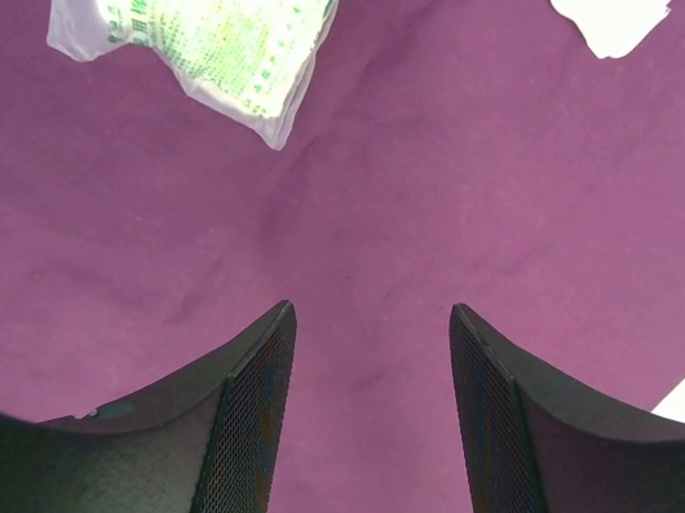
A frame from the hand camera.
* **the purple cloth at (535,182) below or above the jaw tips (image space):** above
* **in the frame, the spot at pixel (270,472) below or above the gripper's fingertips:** below
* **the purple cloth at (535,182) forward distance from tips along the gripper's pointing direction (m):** 0.14
